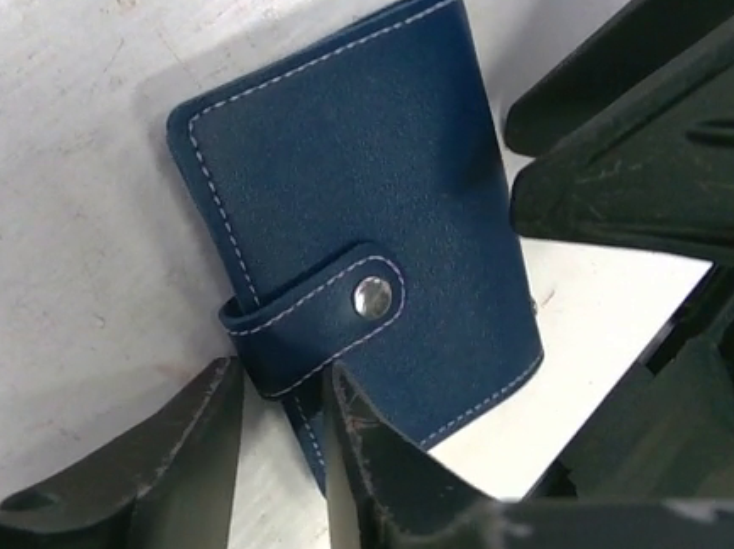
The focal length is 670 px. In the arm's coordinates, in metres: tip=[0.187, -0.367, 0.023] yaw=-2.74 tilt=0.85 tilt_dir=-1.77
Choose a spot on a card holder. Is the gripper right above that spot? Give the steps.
Card holder: at (341, 166)
Where the gripper would land: (279, 377)
Offset right in the image ≈ 0.011 m
Offset up in the image ≈ 0.046 m
Image right, in the arm's axes = (cos(yaw), sin(yaw)) = (cos(-2.74), sin(-2.74)) = (-0.920, -0.391)
Image up, in the arm's axes = (-sin(yaw), cos(yaw)) = (0.391, -0.920)
Move = offset right * image right + offset up * image up = 0.011 * (-0.920, -0.391) + 0.046 * (0.391, -0.920) = (0.008, -0.047) m
Target = tip + move = (0.187, -0.367) + (0.008, -0.047) = (0.195, -0.414) m
Length of the move = sqrt(0.008^2 + (-0.047)^2) = 0.048 m
Lined up (within 0.02 m)? 0.048 >= 0.02, so no
